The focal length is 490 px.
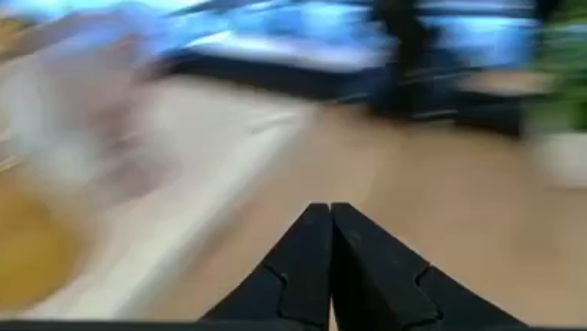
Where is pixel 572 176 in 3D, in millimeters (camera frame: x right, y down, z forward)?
(266, 10, 474)

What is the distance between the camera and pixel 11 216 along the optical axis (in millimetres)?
204

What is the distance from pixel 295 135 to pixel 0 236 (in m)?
0.415

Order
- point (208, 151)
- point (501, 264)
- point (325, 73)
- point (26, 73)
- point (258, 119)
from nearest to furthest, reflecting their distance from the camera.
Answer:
1. point (26, 73)
2. point (208, 151)
3. point (258, 119)
4. point (501, 264)
5. point (325, 73)

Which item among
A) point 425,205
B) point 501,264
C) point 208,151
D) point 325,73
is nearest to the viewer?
point 208,151

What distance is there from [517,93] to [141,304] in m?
0.537

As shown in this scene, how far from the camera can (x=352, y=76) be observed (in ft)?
2.232

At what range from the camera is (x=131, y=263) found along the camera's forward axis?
22.7 centimetres

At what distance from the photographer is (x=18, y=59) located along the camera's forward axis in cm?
20.8

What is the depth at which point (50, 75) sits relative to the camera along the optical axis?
218 millimetres

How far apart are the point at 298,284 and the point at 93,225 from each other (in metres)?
0.203

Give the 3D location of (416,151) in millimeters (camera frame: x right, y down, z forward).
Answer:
(137, -17, 555)

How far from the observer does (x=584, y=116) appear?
0.430m

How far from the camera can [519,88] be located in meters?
0.618

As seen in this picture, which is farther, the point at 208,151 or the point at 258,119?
the point at 258,119

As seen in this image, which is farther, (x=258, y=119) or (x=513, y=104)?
(x=513, y=104)

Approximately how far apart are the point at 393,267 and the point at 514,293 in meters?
0.360

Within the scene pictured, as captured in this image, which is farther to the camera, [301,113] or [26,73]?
[301,113]

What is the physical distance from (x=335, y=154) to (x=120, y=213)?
1.095 feet

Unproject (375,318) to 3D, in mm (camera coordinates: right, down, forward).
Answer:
(12, 22, 71)

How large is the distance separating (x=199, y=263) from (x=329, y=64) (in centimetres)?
38.8

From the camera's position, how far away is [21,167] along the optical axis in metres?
0.211

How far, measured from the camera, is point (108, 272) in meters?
0.222
